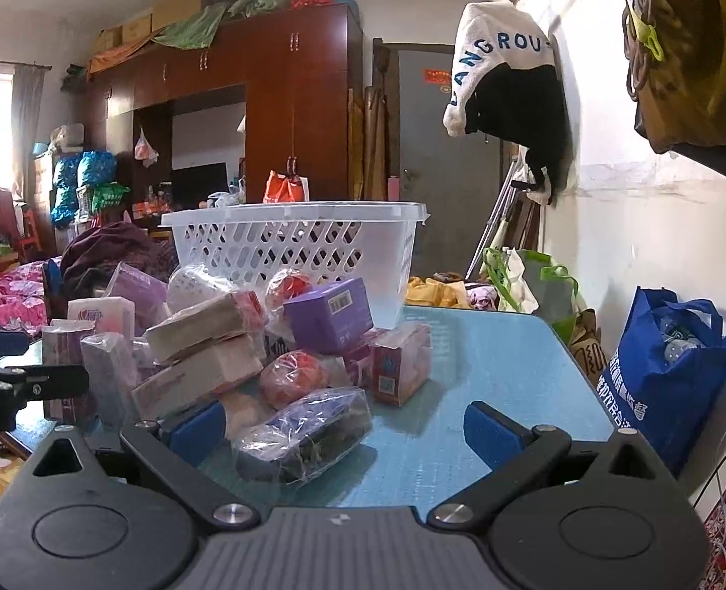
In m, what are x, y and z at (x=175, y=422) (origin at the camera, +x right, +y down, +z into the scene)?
(-0.053, 0.036, 0.093)

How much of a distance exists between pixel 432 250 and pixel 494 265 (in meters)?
1.986

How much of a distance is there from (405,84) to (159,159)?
2.286m

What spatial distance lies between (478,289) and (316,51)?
214.1cm

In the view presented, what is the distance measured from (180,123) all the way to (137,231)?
2208 mm

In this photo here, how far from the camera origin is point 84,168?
242.9 cm

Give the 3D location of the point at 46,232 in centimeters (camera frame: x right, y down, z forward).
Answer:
(-298.7, -65.2, 259.1)

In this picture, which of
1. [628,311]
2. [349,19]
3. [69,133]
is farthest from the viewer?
[69,133]

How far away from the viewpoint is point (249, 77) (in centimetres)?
238.4

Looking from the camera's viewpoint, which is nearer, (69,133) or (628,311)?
(628,311)

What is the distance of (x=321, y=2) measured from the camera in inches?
84.76

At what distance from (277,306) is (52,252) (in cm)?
370.9

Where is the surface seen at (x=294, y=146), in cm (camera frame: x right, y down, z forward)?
(-47.4, -105.4, 248.2)

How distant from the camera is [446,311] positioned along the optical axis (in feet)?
1.488

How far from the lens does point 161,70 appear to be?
246.3cm

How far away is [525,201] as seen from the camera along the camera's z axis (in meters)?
1.671

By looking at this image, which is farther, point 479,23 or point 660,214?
point 479,23

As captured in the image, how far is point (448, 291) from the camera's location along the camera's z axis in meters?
1.242

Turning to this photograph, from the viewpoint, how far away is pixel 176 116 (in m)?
3.005

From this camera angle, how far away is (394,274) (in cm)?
35.0

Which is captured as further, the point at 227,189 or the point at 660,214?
the point at 227,189

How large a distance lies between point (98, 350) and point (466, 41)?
1.442 metres

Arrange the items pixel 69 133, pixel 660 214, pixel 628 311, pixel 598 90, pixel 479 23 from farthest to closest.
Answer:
pixel 69 133 > pixel 479 23 > pixel 598 90 > pixel 628 311 > pixel 660 214
